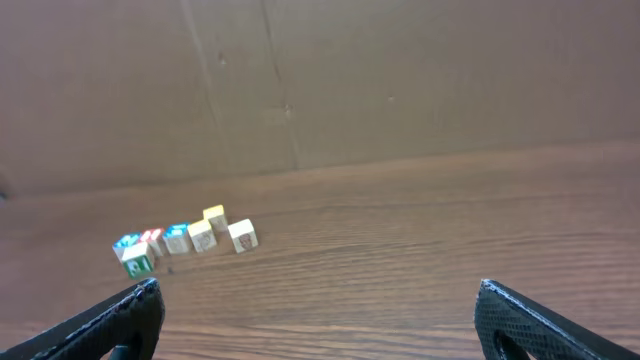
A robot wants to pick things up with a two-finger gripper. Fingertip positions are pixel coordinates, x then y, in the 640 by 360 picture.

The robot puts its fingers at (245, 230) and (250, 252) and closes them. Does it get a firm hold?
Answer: Yes

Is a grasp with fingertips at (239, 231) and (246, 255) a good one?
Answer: Yes

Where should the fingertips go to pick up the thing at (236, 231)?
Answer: [[227, 248], [262, 234]]

